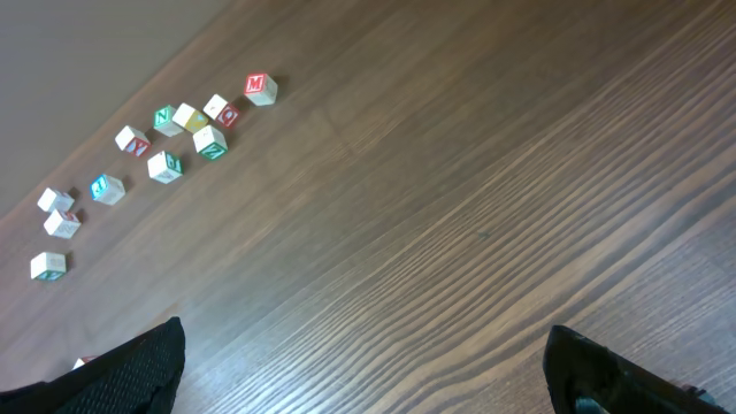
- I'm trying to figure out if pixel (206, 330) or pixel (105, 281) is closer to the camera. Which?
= pixel (206, 330)
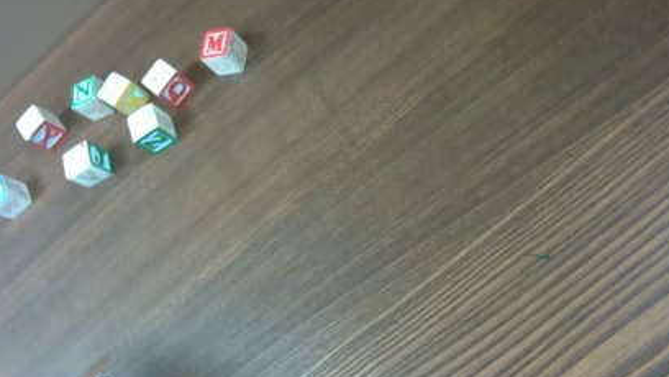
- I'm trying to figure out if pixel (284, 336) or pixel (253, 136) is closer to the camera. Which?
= pixel (284, 336)
